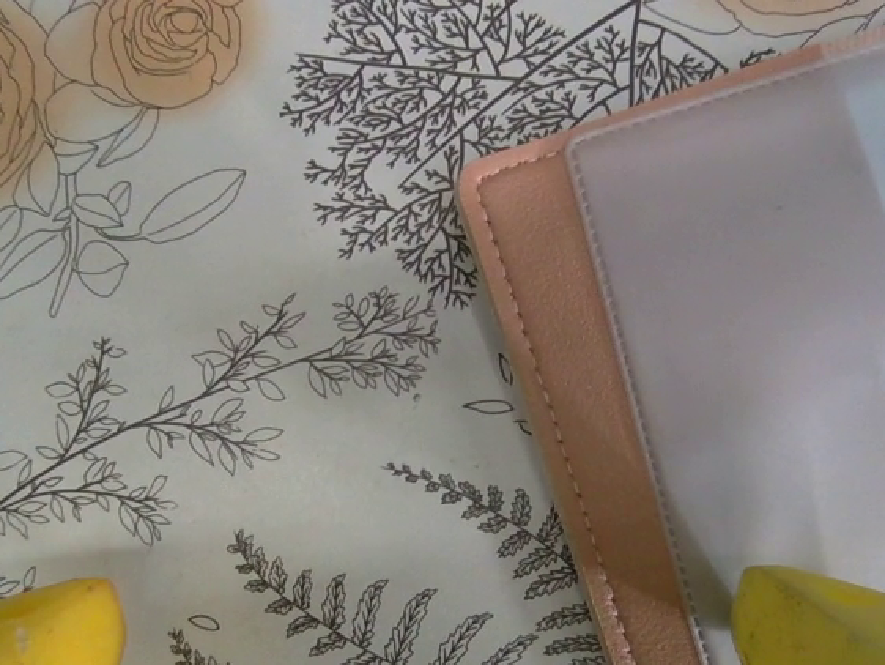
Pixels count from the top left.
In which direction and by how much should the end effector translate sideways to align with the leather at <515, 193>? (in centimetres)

right 1.4 cm

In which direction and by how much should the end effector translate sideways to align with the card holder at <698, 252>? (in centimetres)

right 4.3 cm

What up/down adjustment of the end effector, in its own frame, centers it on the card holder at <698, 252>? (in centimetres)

up 4.8 cm

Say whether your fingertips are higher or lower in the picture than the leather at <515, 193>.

lower

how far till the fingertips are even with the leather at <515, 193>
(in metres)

0.032 m

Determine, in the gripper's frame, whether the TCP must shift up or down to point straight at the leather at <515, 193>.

up

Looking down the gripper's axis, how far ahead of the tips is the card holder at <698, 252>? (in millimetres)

27 mm

